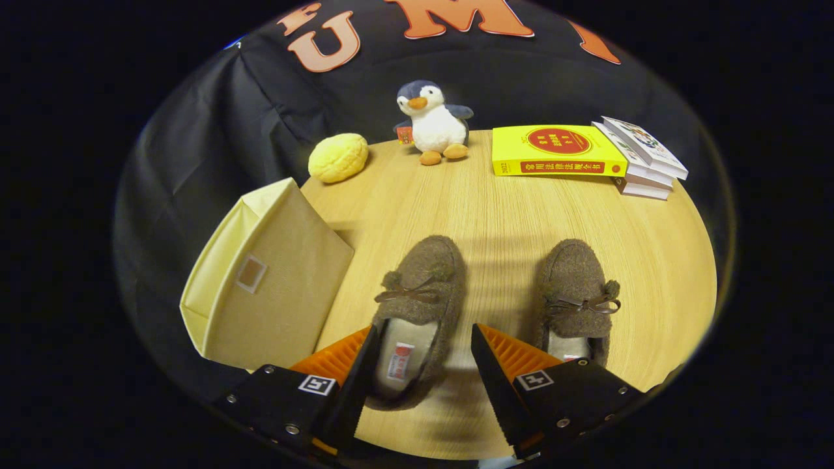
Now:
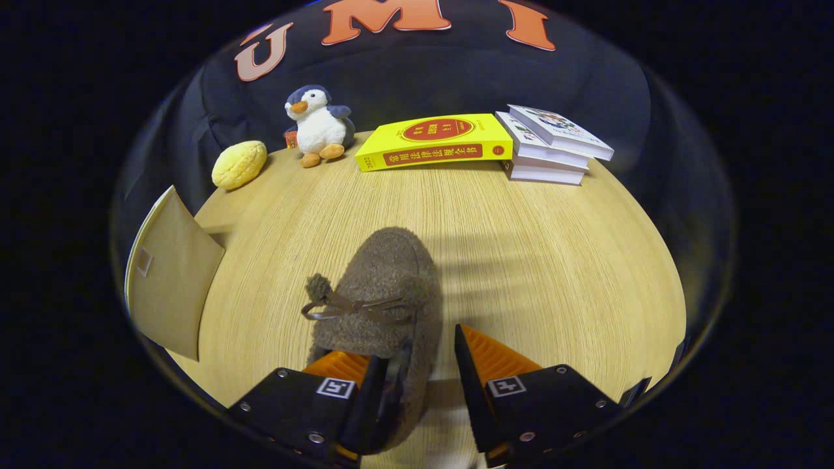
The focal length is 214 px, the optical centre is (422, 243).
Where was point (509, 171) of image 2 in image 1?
[621, 186]
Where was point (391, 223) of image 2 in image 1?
[545, 230]
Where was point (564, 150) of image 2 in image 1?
[658, 170]
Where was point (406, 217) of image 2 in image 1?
[556, 225]
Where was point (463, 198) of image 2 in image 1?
[595, 210]
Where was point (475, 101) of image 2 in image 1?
[569, 108]
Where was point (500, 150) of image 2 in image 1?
[617, 168]
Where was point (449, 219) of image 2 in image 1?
[589, 229]
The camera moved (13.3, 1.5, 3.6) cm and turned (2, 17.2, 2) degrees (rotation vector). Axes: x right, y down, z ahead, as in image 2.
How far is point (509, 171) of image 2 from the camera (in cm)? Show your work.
Same point in image 1: (621, 186)
Lens distortion: too large to triangulate
Estimated depth ≈ 32.5 cm
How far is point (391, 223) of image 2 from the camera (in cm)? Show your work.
Same point in image 1: (545, 230)
Lens distortion: too large to triangulate
Estimated depth ≈ 28.4 cm
